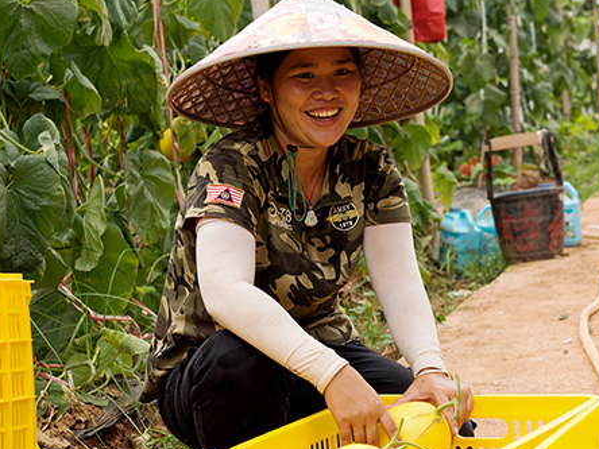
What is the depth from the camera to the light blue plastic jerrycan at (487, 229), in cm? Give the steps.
Edge pixels: (483, 206), (493, 255)
Actual size across the line of sight ≈ 27.6 cm
Size in the image = √((493 - 483)² + (255 - 206)²) = 50 px
Focal length ≈ 1210 px
Distance from the camera = focal length · actual size / size in the image = 1210 · 27.6 / 50 = 667.9 cm
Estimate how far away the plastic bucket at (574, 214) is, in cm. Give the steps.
Edge pixels: (571, 184), (572, 246)
Actual size across the line of sight ≈ 35.9 cm
Size in the image = √((572 - 571)² + (246 - 184)²) = 62 px
Distance from the camera = focal length · actual size / size in the image = 1210 · 35.9 / 62 = 700.6 cm
